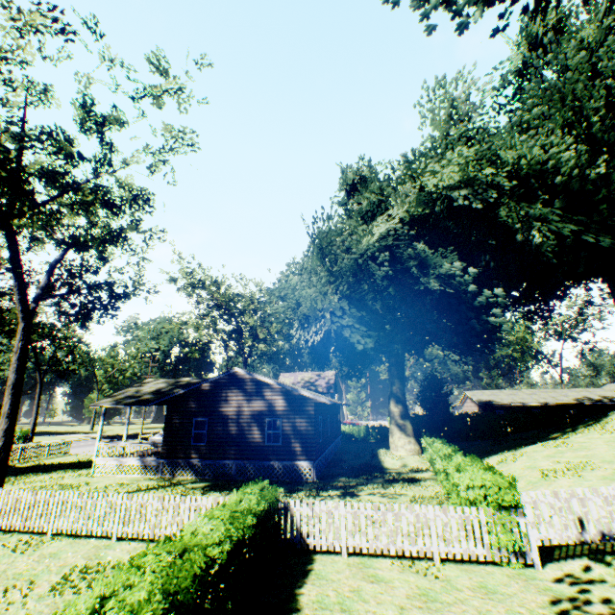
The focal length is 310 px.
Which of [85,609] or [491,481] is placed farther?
[491,481]

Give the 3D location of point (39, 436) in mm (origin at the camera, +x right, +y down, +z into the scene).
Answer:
(-46589, 22500, 53531)

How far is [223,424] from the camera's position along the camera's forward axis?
20.0 meters

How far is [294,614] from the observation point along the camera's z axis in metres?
6.40

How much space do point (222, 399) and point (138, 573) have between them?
1620 centimetres

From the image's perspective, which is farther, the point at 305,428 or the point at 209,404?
the point at 209,404

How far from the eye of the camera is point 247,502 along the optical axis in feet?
27.2

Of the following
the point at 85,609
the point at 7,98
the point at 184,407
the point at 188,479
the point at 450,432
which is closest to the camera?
the point at 85,609

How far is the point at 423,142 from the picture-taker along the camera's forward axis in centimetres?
2283

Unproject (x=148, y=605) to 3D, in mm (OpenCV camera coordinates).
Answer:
(-1988, 3730, 3844)

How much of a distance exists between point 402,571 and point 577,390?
2322 inches

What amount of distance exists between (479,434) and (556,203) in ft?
99.1

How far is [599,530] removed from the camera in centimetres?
800

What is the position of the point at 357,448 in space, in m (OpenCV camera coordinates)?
(5.41, 15.09, 32.97)

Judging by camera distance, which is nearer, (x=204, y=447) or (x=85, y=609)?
(x=85, y=609)

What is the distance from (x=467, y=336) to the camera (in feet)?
63.4

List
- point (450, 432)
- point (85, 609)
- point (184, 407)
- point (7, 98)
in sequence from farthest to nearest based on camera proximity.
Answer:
point (450, 432)
point (184, 407)
point (7, 98)
point (85, 609)

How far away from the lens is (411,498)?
47.0ft

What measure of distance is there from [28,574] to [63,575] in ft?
3.58

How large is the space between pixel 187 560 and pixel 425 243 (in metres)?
19.9

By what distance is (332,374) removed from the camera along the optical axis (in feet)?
204

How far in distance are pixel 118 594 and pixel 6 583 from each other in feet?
22.3

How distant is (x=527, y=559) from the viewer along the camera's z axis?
8.08 meters
